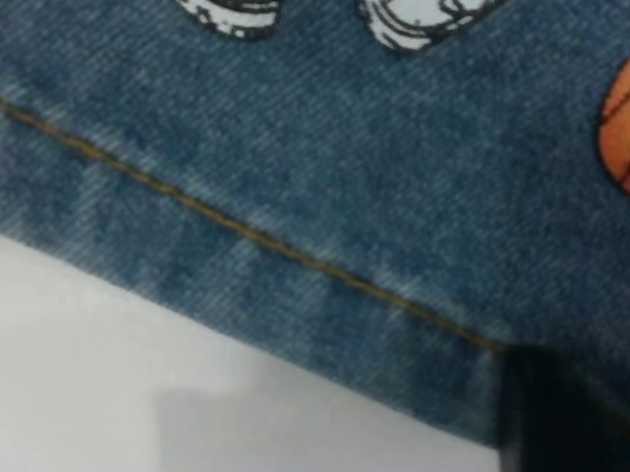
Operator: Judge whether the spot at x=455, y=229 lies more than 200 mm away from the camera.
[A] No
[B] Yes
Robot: A
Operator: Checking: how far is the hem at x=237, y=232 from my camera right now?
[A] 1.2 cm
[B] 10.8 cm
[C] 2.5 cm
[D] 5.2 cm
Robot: B
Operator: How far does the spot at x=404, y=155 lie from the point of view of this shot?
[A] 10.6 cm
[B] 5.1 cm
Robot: A
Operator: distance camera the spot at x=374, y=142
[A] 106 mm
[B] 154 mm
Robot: A
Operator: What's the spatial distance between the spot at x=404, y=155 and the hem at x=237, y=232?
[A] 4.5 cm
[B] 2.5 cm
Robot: B
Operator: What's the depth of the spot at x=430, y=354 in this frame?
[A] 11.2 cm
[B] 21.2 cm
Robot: A
